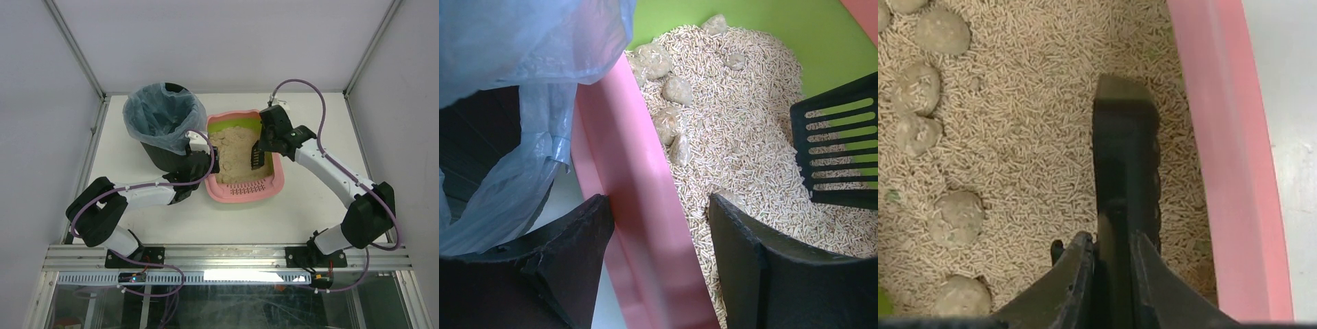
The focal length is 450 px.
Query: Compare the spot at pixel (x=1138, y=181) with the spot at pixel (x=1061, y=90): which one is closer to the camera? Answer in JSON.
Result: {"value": "spot at pixel (x=1138, y=181)"}
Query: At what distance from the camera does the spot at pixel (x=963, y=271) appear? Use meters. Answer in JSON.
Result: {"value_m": 0.298}
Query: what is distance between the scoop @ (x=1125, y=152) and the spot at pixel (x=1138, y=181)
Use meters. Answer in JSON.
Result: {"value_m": 0.012}
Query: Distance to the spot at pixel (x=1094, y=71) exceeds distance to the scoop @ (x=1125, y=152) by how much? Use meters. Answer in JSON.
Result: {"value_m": 0.109}
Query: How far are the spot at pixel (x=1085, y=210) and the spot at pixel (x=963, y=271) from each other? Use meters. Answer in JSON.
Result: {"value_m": 0.092}
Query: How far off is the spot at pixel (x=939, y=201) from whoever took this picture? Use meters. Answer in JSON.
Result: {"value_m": 0.288}
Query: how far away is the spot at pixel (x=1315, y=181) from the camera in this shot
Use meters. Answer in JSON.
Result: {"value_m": 0.284}
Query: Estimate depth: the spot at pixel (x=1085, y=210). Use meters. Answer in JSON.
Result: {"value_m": 0.292}
